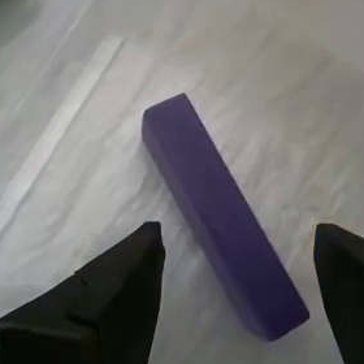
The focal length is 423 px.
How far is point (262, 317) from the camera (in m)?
0.118
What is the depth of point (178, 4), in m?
0.163
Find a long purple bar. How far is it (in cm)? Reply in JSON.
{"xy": [216, 231], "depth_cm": 12.2}
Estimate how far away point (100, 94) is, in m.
0.151
